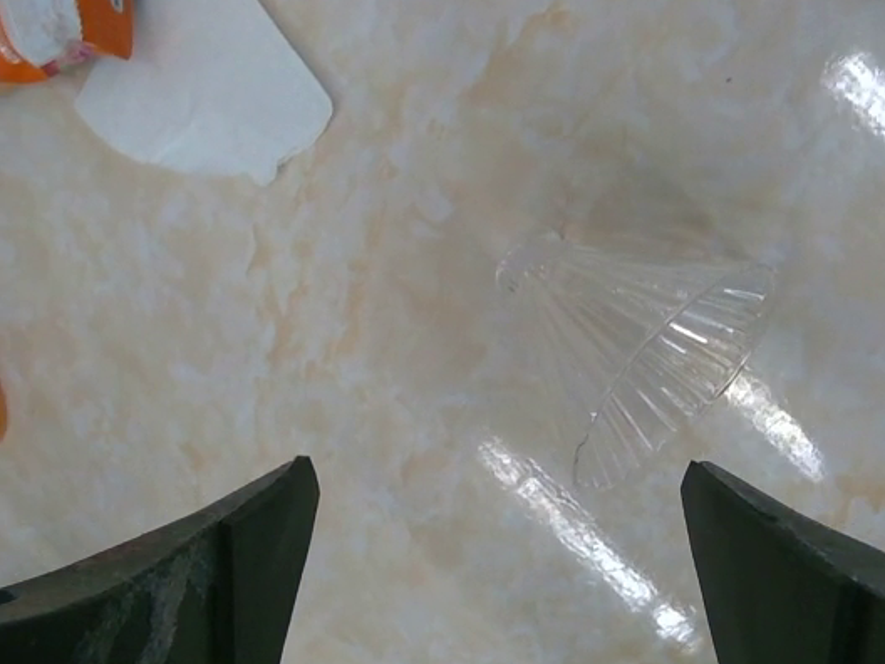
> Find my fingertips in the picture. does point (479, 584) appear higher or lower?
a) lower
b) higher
a
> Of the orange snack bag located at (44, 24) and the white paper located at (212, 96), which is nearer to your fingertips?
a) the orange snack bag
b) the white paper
b
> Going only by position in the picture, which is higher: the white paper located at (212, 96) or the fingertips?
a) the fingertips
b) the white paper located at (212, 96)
b
